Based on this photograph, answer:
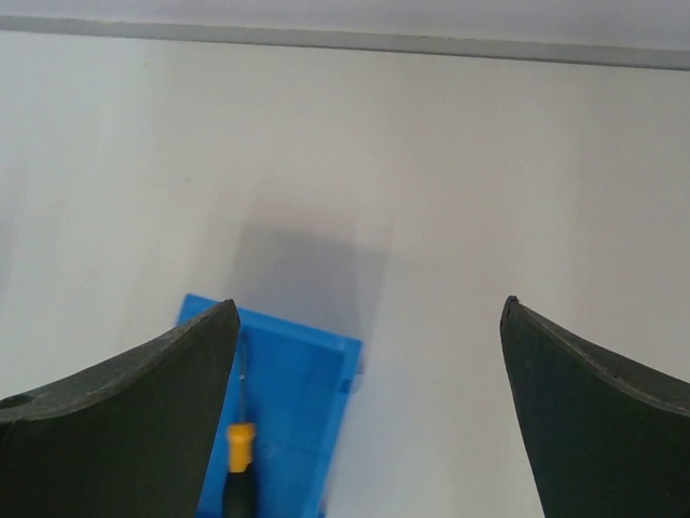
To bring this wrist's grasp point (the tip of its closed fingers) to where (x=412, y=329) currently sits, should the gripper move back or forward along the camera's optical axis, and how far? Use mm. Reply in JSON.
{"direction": "forward", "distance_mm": 320}

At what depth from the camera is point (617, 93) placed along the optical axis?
1.625 ft

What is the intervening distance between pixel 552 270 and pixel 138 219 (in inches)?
17.88

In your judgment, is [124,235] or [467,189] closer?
[467,189]

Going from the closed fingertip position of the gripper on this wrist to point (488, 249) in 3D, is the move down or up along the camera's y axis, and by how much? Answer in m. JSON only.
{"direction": "up", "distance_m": 0.025}

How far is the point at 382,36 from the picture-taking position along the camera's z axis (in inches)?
21.41

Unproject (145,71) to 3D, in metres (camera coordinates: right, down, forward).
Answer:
(-0.244, -0.229, 0.578)

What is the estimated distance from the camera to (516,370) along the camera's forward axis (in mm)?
128

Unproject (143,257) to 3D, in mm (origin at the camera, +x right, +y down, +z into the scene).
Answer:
(-222, -2, 525)

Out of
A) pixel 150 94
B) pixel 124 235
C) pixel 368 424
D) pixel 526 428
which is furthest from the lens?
pixel 150 94

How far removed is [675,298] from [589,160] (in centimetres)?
16.6

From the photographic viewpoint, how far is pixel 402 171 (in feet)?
1.660

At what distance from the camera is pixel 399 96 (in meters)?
0.526

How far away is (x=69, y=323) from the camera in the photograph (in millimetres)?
521

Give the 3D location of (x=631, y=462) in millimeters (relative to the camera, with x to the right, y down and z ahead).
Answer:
(46, 33, 72)

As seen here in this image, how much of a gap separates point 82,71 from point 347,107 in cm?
33.9

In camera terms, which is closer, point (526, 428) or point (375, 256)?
point (526, 428)

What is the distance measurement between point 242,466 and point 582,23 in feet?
1.871

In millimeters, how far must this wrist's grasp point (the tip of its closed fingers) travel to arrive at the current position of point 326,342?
223

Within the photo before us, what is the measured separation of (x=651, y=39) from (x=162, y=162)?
0.568m

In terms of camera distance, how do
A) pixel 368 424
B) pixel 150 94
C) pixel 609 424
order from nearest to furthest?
pixel 609 424 < pixel 368 424 < pixel 150 94

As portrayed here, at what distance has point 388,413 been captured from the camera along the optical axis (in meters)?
0.455

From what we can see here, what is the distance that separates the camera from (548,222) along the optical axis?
474 mm

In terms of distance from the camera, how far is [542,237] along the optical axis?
47.2 cm

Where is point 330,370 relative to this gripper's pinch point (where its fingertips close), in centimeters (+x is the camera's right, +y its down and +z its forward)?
(-2.1, 9.6, 32.0)

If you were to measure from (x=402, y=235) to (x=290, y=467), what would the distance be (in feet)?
0.844
